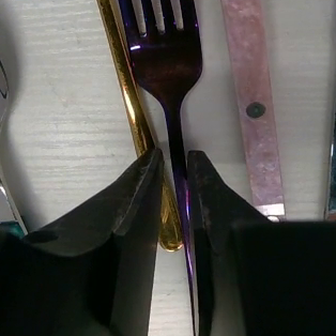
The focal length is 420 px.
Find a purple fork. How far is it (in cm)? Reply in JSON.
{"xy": [164, 40], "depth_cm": 13.1}
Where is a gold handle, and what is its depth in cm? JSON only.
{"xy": [104, 8], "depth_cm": 13.0}
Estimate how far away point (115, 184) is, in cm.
10.6
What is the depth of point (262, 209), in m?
0.16
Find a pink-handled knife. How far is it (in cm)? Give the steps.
Position in the image: (243, 19)
Edge pixels: (227, 35), (264, 28)
Apparent size = sqrt((264 - 227)^2 + (35 - 28)^2) = 38 px
Real size ≈ 1.2 cm
Depth = focal length * real size / apparent size = 420 * 1.2 / 38 = 13.3 cm
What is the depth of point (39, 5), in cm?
13.2
